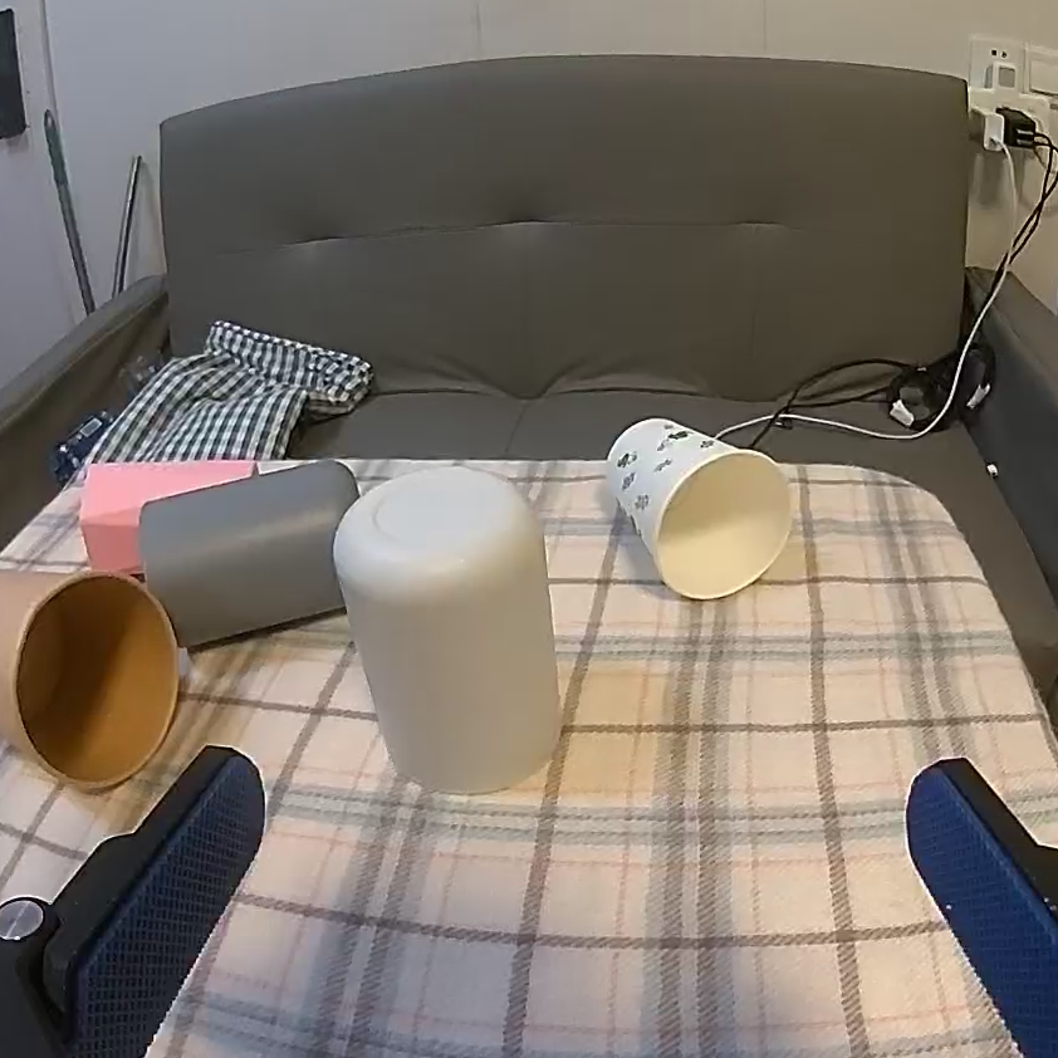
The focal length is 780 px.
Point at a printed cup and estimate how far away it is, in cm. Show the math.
Location: (698, 508)
Opposite edges: (664, 583), (718, 440)
Apparent span = sqrt((718 - 664)^2 + (583 - 440)^2) = 153 px
Physical span: about 6.9 cm
Distance from the camera = focal length * physical span / apparent span = 780 * 6.9 / 153 = 35.2 cm
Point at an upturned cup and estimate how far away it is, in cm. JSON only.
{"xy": [452, 627], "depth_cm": 22.8}
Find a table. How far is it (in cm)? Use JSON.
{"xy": [716, 948], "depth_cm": 21.4}
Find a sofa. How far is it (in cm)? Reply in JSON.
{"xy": [566, 256], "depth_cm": 94.5}
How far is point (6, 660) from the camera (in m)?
0.218
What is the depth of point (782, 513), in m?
0.354
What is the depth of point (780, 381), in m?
0.978
